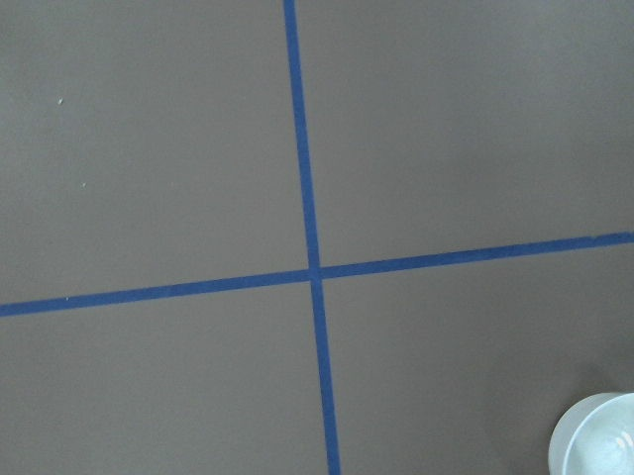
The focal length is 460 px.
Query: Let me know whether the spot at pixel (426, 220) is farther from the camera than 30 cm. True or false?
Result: True
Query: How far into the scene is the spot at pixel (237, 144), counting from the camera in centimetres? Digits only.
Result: 39.2
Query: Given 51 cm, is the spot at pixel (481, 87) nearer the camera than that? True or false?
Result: True
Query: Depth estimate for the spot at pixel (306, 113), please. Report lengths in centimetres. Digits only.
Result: 39.3
